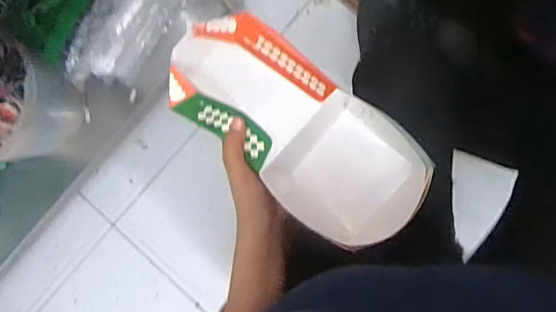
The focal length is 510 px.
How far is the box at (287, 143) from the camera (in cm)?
47.6
